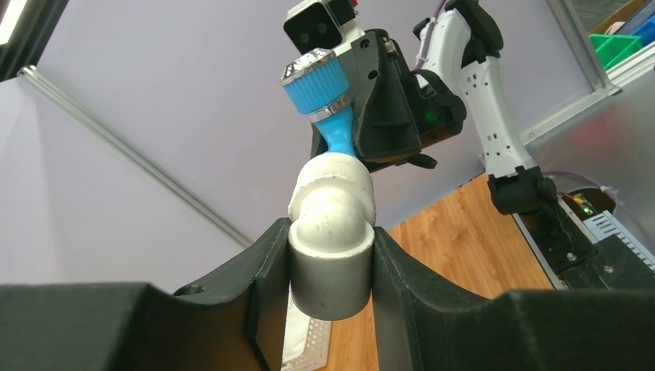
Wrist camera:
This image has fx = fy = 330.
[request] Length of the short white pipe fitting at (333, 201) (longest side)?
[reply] My estimate is 7.0 centimetres.
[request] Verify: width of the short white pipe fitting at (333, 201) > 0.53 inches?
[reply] Yes
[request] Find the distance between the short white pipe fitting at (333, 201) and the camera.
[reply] Roughly 12.4 centimetres from the viewpoint.
